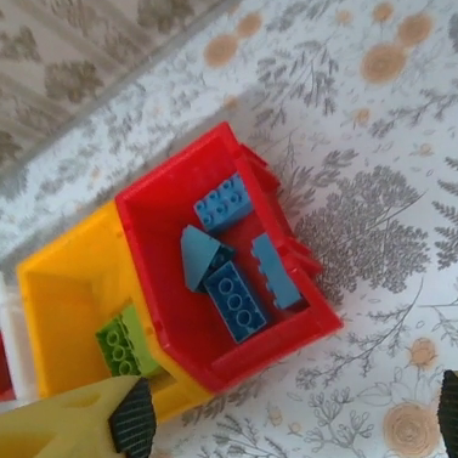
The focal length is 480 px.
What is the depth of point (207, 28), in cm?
52.3
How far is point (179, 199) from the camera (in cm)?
43.0
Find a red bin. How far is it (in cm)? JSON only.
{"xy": [250, 355], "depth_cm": 36.1}
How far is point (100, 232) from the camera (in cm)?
42.4
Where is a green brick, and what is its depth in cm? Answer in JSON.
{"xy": [123, 343], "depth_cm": 43.2}
